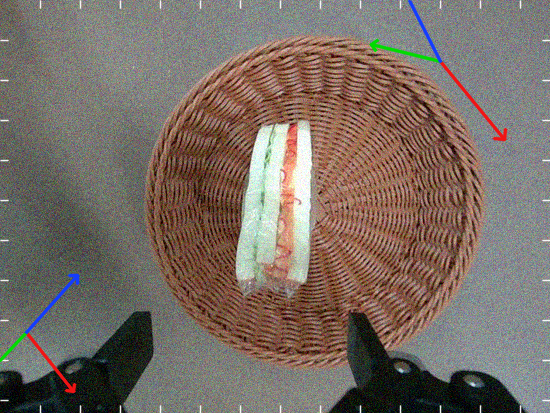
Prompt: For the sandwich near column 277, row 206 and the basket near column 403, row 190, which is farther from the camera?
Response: the basket

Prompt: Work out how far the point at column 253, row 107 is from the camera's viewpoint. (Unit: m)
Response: roughly 0.313 meters

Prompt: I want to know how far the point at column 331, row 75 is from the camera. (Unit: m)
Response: roughly 0.289 meters

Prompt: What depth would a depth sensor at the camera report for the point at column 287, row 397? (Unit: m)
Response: roughly 0.379 meters

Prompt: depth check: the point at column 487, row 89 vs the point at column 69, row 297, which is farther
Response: the point at column 69, row 297

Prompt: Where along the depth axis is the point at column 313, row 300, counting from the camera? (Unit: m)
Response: roughly 0.345 meters

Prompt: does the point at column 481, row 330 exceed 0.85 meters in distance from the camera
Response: nope

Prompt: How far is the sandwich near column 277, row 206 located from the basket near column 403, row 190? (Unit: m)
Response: roughly 0.143 meters

